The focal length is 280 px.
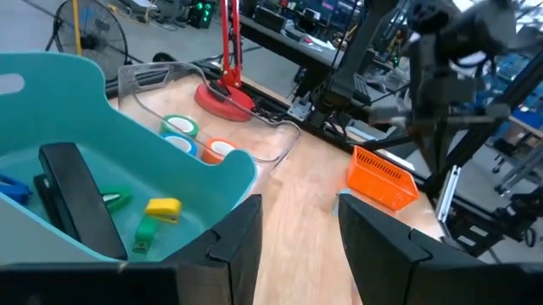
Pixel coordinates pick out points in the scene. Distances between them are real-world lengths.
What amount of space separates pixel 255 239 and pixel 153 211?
0.272 meters

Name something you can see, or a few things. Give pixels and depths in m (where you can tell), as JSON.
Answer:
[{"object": "black stapler", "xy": [76, 199], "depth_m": 0.264}, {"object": "orange basket", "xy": [382, 176]}]

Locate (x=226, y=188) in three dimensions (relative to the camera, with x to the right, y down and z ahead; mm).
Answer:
(-54, 38, 317)

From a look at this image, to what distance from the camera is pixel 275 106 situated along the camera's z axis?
75.7cm

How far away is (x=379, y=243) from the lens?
0.238 feet

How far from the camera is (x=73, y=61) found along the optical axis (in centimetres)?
30.8

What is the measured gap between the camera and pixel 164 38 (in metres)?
3.603

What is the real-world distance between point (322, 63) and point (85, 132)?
0.823 m

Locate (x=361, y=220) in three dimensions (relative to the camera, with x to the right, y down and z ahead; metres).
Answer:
(0.027, 0.020, 0.083)

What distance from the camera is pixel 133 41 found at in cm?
312.6

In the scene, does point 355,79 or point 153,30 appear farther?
point 153,30

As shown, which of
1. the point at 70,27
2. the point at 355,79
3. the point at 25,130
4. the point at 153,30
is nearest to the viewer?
the point at 25,130

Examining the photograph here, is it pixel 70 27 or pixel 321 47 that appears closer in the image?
pixel 321 47

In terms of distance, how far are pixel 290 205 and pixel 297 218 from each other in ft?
0.093

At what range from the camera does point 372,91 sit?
1237 mm

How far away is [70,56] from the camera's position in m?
0.305

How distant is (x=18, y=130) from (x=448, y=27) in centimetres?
54.8

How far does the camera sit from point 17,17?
245.8 cm
